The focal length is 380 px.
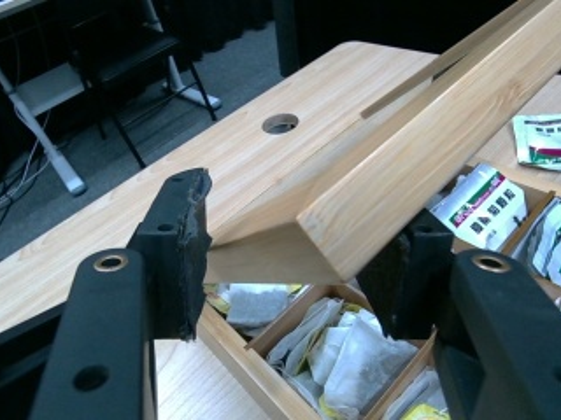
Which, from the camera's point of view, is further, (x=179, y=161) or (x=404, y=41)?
(x=404, y=41)

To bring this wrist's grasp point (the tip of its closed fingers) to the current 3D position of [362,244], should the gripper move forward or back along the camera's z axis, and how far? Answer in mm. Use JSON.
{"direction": "back", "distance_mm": 36}

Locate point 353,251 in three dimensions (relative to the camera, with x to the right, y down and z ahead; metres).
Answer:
(0.014, 0.008, 0.075)

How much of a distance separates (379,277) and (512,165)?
14.31 inches

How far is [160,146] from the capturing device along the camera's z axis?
180.4cm

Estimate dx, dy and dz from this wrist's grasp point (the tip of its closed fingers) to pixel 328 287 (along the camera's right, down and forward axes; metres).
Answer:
(0.028, 0.046, 0.125)

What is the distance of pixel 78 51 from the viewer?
1418 millimetres

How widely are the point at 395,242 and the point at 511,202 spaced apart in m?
0.220

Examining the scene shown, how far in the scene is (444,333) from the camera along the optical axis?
0.271 ft

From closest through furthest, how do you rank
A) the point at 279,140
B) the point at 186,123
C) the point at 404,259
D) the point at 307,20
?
the point at 404,259 → the point at 279,140 → the point at 307,20 → the point at 186,123

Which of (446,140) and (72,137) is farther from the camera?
(72,137)

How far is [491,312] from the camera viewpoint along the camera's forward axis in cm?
6.5

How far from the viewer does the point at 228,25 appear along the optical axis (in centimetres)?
261.4

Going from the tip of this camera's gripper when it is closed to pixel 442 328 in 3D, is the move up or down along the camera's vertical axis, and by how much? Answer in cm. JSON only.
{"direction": "down", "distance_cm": 2.3}

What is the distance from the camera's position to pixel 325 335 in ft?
0.722

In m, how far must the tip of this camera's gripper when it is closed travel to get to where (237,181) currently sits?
0.335

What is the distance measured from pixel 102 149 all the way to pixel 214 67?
92.7cm

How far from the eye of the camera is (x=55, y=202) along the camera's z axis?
1.644 meters

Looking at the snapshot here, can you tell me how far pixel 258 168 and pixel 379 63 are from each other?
27.9 centimetres

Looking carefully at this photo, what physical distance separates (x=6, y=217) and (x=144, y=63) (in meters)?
0.940

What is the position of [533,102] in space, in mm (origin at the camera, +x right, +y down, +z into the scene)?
(288, -123, 454)

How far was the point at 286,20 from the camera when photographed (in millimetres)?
1304

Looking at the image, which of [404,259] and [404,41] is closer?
[404,259]

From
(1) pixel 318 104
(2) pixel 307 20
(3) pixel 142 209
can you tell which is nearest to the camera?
(3) pixel 142 209

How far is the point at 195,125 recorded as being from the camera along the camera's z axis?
1889 millimetres

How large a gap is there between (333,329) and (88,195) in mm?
1679

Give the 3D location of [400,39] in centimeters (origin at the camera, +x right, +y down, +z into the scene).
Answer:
(30.8, -44.2, 100.7)
